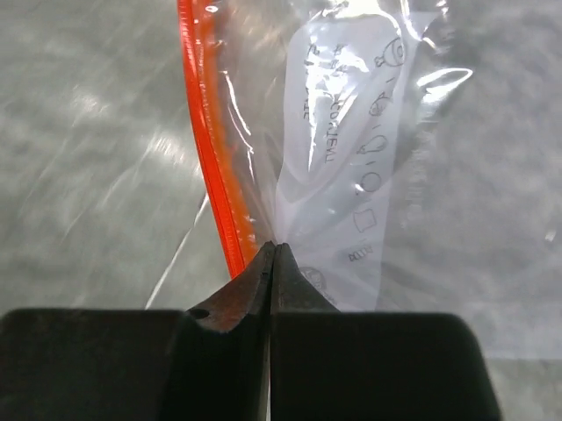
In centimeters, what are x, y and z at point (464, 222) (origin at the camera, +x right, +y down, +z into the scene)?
(8.4, 0.6, 16.2)

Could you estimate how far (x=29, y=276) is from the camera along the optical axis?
7.17 inches

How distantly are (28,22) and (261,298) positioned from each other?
15.7cm

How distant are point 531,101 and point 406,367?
6.28 inches

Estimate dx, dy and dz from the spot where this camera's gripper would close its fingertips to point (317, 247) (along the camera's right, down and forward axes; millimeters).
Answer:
(19, 0, 13)

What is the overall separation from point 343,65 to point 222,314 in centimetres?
11.2

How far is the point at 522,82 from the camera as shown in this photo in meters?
0.143

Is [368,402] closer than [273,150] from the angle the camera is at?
Yes

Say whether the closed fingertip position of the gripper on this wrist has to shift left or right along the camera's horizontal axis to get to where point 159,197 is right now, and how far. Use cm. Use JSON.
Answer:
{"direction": "left", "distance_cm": 5.6}

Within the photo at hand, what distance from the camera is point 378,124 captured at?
0.486ft

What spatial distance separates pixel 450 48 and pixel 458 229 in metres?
0.080

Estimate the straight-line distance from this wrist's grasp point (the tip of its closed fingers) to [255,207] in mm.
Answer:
23

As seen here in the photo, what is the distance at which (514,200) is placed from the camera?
0.157 meters

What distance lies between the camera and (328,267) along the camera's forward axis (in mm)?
166

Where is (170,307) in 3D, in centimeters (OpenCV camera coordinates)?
(-6.2, 5.3, 18.3)

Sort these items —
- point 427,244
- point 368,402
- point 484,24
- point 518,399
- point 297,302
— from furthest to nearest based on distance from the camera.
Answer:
point 518,399 → point 427,244 → point 484,24 → point 297,302 → point 368,402

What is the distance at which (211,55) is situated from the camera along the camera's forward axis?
144 mm

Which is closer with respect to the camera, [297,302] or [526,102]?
[297,302]

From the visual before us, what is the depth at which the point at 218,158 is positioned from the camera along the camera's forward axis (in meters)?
0.152

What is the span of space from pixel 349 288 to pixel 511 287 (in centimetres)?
8.1

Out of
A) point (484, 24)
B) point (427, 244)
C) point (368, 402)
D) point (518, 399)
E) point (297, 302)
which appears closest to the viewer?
point (368, 402)

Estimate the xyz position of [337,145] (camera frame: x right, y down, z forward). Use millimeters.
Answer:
(22, -28, 150)

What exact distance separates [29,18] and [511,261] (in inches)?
9.60

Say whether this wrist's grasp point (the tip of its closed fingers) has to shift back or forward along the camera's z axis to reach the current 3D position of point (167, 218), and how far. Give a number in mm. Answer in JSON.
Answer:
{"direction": "forward", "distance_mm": 19}

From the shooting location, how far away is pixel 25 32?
147 millimetres

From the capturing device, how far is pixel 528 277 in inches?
6.62
